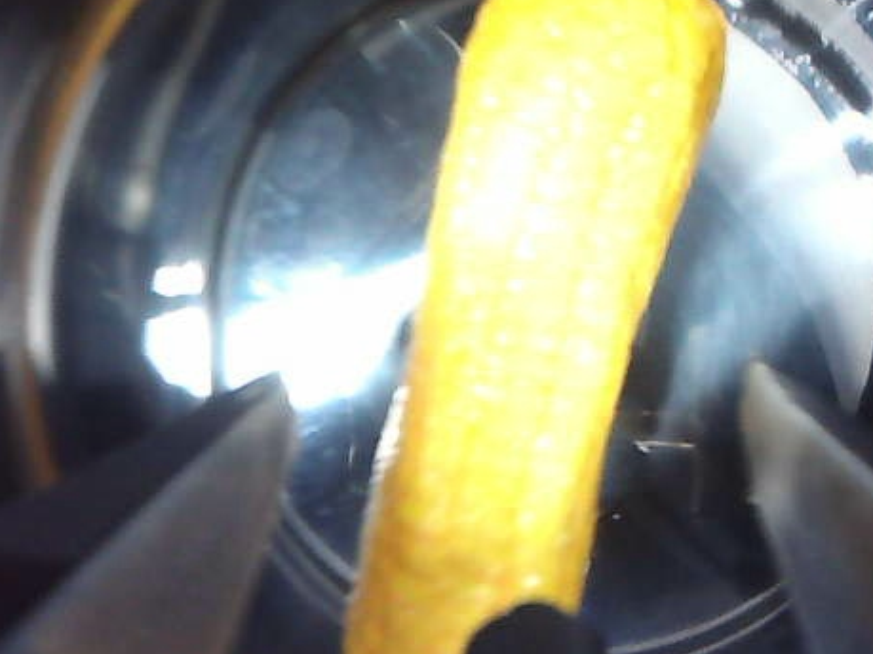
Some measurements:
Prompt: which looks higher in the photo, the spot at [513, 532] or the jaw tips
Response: the jaw tips

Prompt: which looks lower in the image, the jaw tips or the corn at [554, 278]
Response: the jaw tips

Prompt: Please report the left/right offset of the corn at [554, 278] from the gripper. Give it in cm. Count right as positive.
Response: 0.4

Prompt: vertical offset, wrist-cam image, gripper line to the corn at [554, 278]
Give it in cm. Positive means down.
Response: -2.4

